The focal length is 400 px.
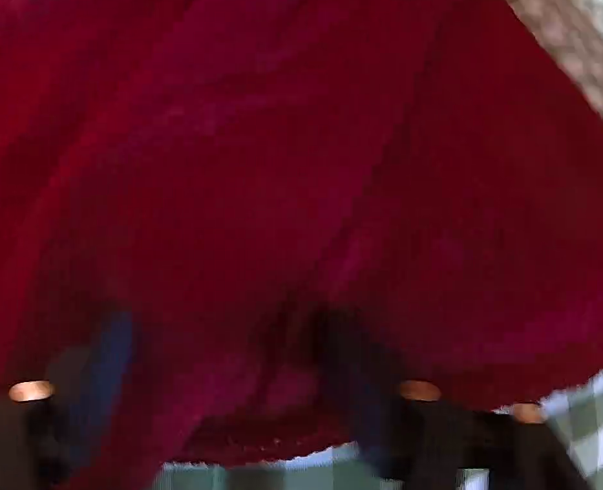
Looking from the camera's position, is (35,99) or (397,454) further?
(35,99)

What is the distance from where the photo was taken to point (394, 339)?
0.13 meters

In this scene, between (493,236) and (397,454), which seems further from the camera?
(493,236)

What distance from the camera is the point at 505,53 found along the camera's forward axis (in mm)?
185

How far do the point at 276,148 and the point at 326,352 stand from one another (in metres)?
0.08

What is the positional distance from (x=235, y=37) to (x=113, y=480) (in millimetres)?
189

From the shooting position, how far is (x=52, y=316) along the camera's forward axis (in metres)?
0.12

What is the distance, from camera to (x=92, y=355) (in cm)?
8.1

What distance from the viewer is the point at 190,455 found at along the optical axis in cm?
11.0

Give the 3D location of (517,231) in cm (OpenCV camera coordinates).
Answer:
(8.4, -0.4, 13.8)

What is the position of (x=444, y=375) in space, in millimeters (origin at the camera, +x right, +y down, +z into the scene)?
(49, 43, 122)

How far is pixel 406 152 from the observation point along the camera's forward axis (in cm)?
15.3

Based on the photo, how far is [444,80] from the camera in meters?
0.17

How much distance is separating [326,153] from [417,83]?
65 mm

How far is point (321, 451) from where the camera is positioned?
4.55 inches

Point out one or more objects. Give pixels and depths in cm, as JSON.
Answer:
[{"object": "dark red knitted garment", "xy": [225, 139], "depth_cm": 15.1}]

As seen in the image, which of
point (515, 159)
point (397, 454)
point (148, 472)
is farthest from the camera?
point (515, 159)

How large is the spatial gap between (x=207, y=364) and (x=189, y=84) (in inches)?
4.61
